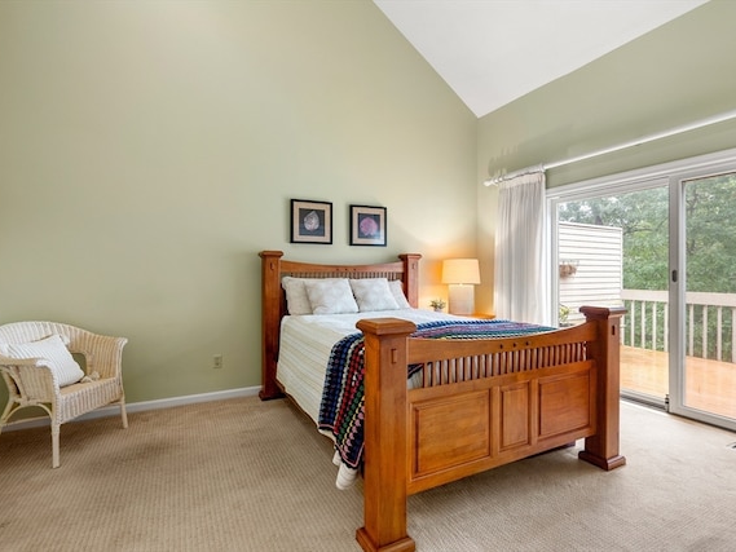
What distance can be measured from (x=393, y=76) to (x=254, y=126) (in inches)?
65.5

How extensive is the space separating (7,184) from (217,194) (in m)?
1.38

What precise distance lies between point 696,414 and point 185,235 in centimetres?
421

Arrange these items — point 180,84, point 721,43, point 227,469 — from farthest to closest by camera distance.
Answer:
point 180,84
point 721,43
point 227,469

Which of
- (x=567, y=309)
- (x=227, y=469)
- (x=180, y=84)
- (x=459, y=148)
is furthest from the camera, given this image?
(x=459, y=148)

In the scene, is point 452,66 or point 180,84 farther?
point 452,66

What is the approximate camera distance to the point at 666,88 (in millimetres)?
2956

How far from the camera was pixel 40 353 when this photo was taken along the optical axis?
2.48 meters

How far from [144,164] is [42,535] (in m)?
2.52

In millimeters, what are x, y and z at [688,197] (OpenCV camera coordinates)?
(2420, -595, 2952)

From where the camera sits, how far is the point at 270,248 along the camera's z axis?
3.66m

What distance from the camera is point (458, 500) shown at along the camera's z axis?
1.93 meters

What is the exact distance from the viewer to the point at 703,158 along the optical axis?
109 inches

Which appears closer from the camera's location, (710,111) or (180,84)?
(710,111)

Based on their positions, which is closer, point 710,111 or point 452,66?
point 710,111

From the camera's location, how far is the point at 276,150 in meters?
3.65

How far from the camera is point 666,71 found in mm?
2952

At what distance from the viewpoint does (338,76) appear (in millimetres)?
3929

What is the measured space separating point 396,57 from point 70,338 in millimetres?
3951

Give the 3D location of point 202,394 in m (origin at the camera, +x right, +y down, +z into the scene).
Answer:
(-1.41, 1.02, 3.41)

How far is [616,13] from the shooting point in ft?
10.0

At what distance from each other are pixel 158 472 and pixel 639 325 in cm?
373

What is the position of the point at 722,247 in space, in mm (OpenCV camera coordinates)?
(2534, -203, 2794)
